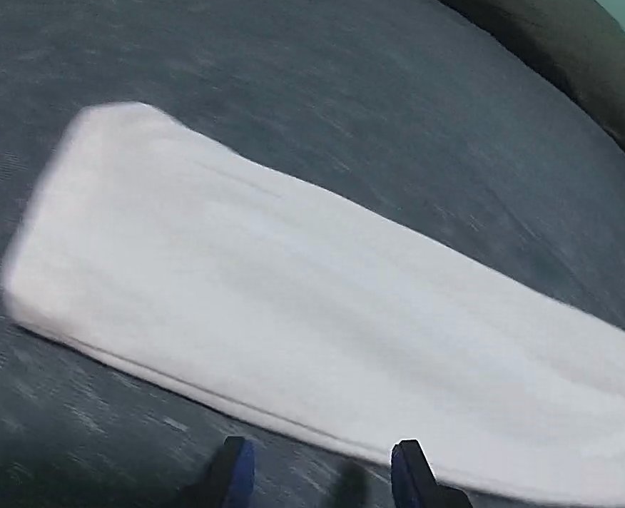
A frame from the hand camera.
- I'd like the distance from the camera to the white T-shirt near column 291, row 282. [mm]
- 163 mm
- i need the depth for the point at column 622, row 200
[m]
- 0.51 m
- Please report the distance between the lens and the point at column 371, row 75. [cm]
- 32 cm
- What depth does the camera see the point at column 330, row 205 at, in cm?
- 20 cm
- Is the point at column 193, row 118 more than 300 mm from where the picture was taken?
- nope
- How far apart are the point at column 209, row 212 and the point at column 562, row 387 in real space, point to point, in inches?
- 8 in
